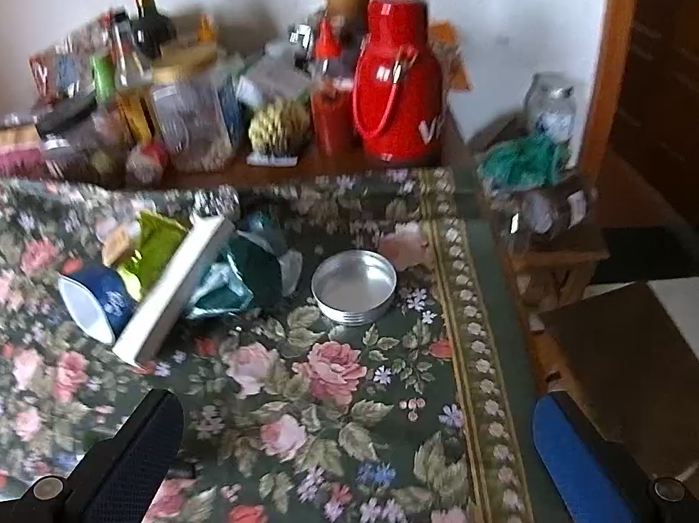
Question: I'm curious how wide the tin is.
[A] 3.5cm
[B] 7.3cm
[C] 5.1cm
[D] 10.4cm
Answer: B

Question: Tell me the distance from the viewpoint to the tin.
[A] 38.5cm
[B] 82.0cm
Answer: A

